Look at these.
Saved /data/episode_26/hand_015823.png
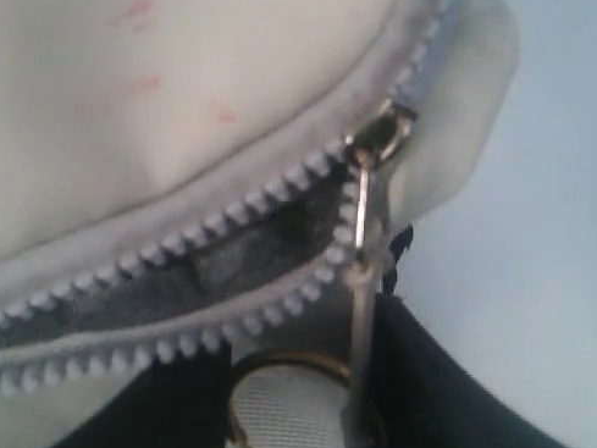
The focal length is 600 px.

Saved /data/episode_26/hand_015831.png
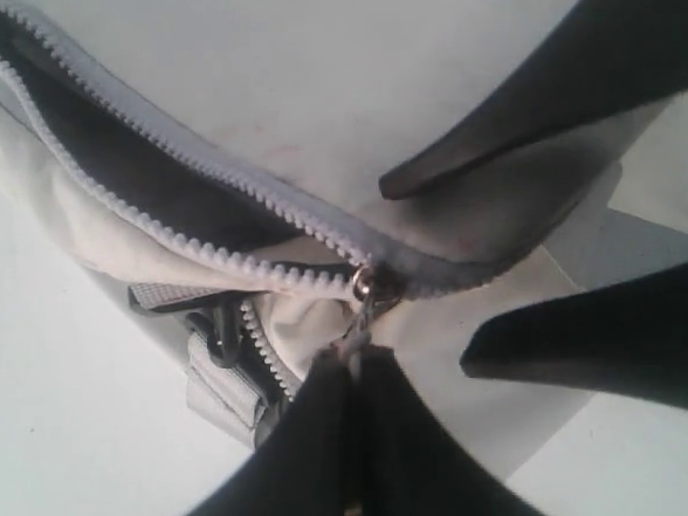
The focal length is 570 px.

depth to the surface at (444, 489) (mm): 71
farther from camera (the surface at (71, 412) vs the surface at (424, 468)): surface at (71, 412)
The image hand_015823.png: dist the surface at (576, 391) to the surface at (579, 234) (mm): 59
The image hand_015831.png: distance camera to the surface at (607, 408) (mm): 287
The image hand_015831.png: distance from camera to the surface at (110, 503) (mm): 319
